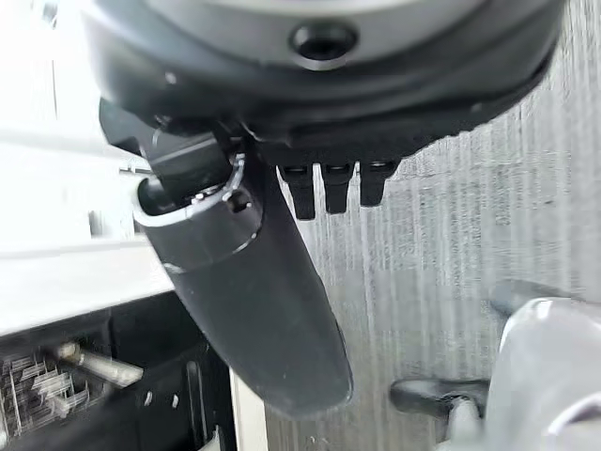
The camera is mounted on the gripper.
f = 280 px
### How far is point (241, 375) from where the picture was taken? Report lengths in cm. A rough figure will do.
It's 8 centimetres away.

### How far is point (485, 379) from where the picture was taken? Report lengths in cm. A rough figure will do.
It's 53 centimetres away.

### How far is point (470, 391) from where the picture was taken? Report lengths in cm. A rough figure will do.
It's 54 centimetres away.

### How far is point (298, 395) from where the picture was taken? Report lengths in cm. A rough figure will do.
It's 9 centimetres away.

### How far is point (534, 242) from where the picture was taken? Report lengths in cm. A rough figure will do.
It's 48 centimetres away.

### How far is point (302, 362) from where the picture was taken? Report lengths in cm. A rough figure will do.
It's 8 centimetres away.

